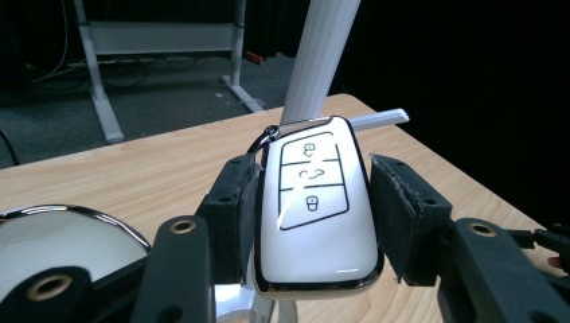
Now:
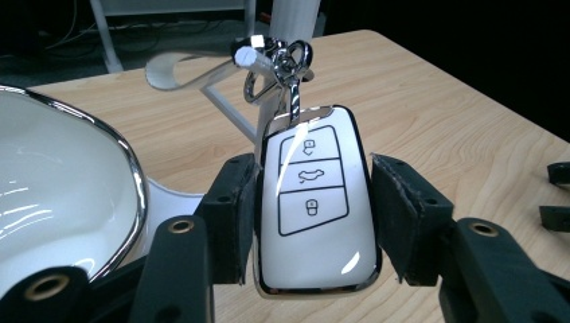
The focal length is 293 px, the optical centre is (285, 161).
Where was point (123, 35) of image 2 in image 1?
[110, 70]
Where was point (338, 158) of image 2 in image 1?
moved
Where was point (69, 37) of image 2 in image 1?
[56, 70]
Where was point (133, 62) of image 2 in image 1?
[121, 97]
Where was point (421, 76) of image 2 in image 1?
[391, 140]
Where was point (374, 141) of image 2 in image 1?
hidden
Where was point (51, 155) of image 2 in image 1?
[81, 250]
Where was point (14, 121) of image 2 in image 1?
[56, 228]
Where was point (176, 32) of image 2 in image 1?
[164, 68]
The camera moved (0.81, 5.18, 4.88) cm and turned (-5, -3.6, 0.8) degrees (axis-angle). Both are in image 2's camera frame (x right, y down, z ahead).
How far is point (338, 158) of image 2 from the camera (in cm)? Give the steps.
Same point in image 1: it moved, so can't triangulate
Depth by eye ≈ 10.6 cm
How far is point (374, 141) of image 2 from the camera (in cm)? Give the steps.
Same point in image 1: hidden, so can't triangulate
Depth by eye ≈ 33.7 cm
